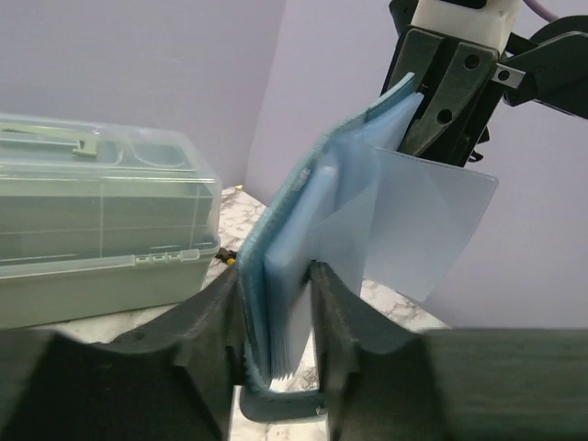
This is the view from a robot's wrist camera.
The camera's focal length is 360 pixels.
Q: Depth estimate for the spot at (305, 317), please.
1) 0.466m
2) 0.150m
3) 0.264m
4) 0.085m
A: 2
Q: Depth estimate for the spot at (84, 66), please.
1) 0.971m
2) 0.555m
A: 2
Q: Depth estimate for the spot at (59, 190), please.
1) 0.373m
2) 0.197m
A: 1
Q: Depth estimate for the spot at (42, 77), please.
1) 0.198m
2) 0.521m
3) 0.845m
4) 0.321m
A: 2
